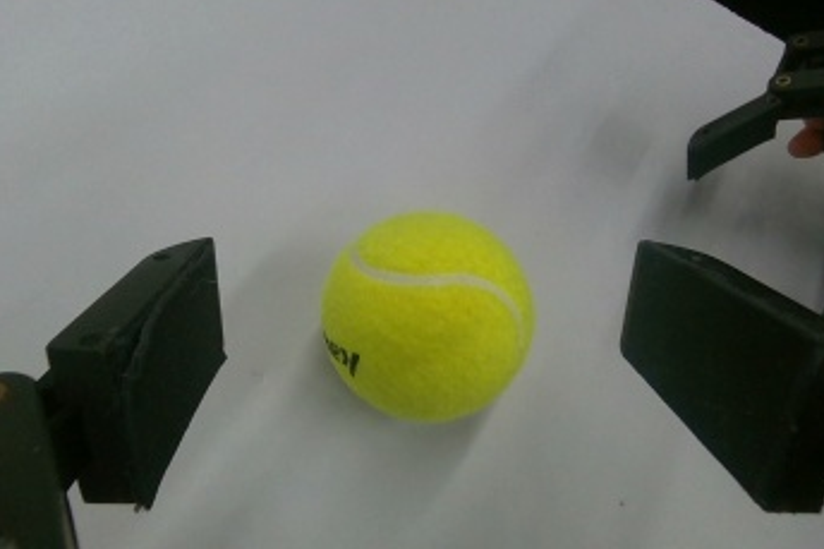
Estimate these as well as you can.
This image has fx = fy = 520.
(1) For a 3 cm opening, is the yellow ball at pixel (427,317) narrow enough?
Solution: No
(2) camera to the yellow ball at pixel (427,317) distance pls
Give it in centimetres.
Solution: 13.5 cm
